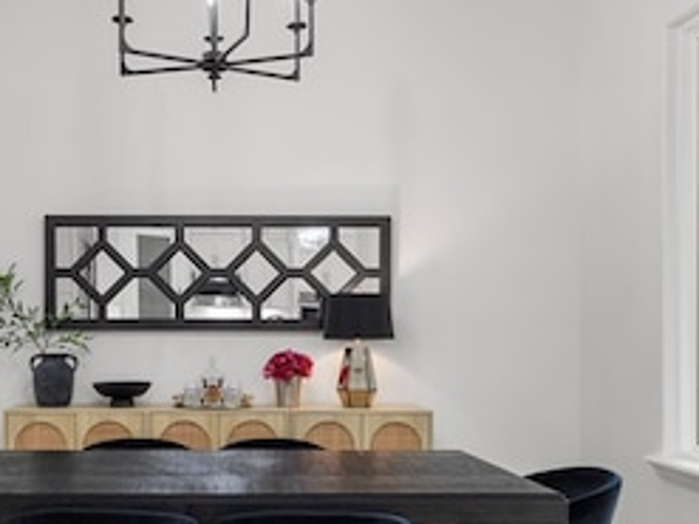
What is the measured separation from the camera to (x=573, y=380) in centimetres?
510

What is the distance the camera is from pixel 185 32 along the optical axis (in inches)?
196

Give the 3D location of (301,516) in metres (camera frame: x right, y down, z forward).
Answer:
(-0.12, 0.60, 2.22)

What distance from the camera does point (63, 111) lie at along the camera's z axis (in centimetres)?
484

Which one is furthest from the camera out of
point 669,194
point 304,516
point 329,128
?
point 329,128

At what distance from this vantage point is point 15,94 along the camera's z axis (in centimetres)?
482

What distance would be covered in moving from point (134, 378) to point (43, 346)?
1.60 feet

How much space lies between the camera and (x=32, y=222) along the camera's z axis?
4.78 m

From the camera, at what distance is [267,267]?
16.1ft

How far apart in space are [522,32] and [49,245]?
2678 millimetres

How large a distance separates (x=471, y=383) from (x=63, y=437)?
2092mm

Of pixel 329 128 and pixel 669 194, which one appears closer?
pixel 669 194

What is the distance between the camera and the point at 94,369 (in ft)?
15.5

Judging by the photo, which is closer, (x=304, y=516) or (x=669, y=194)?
(x=304, y=516)

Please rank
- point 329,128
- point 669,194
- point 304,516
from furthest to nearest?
1. point 329,128
2. point 669,194
3. point 304,516

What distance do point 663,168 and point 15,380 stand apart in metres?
3.19

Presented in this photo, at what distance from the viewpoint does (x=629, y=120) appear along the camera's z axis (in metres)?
4.60

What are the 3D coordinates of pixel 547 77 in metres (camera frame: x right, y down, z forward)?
(1.00, -0.94, 5.22)

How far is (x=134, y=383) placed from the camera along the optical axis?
456cm

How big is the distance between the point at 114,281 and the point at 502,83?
88.8 inches

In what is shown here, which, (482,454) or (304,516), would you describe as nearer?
(304,516)

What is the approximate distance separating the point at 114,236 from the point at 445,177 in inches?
68.4

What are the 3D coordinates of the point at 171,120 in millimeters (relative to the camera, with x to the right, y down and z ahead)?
(-929, -724, 4915)
